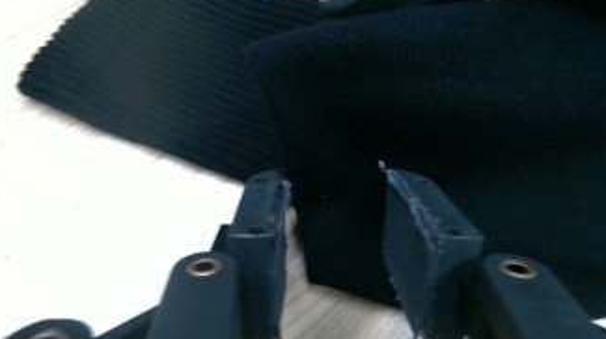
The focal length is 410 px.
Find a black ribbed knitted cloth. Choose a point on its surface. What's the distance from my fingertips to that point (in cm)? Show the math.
Where the fingertips would meet: at (331, 208), depth ≈ 11.4 cm
Black ribbed knitted cloth: at (500, 95), depth ≈ 9.9 cm
Ahead = object depth - fingertip depth = 9.9 - 11.4 = -1.5 cm
Right of the fingertips ≈ 4.1 cm
Down from the fingertips ≈ -2.9 cm
Distance = √(ahead² + right² + down²) = √((-1.5)² + 4.1² + (-2.9)²) = 5.2 cm
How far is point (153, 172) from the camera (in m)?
0.121
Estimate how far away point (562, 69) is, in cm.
10.0
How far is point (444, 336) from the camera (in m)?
0.073
